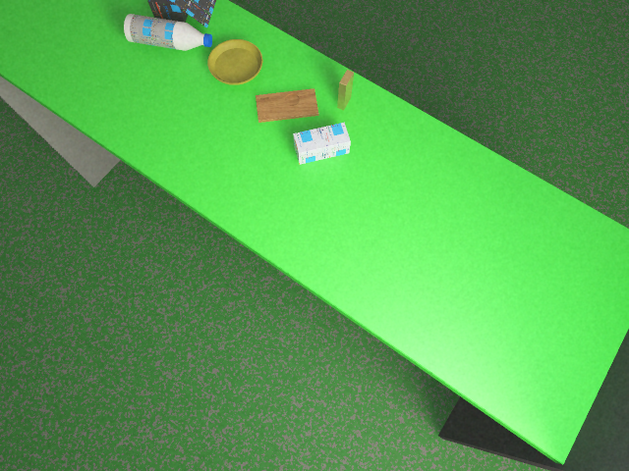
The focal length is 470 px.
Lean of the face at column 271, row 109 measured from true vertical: 90°
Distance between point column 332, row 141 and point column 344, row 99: 12 cm
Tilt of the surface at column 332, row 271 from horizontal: 0°
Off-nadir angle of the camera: 20°
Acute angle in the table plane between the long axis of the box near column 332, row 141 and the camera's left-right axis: 14°
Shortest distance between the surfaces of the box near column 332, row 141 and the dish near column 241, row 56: 20 cm
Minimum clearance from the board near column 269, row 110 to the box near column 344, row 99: 5 cm
